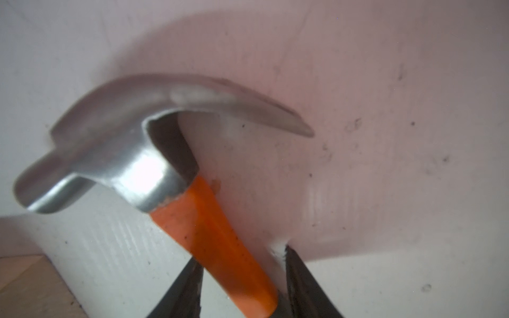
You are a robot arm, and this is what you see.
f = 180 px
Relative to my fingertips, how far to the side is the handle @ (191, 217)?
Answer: Left: 2.3 cm
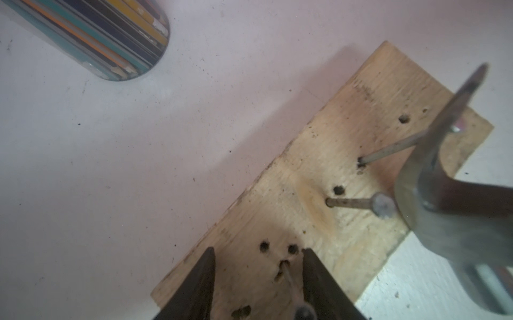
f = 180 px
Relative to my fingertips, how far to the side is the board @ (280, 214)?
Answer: Right: 1.4 cm
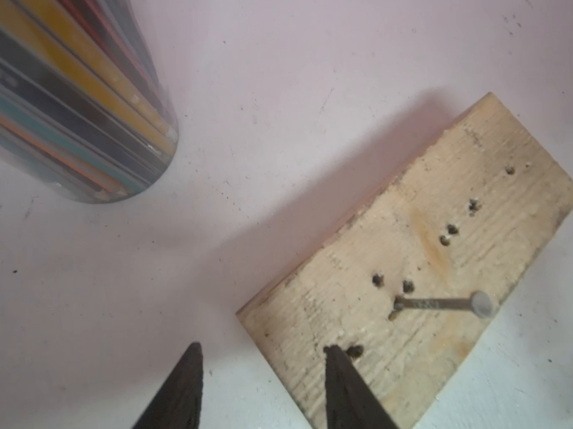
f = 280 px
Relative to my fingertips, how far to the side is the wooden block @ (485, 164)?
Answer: Right: 13.0 cm
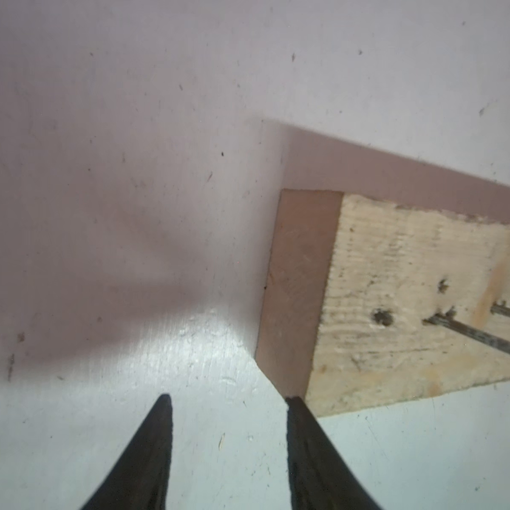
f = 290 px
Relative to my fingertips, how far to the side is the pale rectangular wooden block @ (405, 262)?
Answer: Right: 6.8 cm
